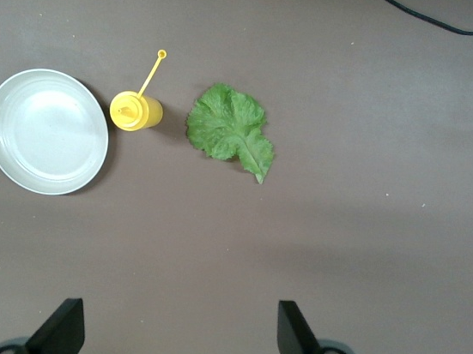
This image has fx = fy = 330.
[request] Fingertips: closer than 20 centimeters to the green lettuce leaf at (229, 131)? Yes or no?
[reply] No
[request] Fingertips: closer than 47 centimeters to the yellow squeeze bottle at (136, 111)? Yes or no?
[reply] Yes
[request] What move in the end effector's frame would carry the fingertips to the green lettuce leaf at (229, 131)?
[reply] Right by 5.2 centimeters, up by 10.5 centimeters, forward by 37.4 centimeters
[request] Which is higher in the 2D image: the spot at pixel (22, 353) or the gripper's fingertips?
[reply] The gripper's fingertips
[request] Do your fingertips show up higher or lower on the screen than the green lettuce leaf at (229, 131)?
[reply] Lower
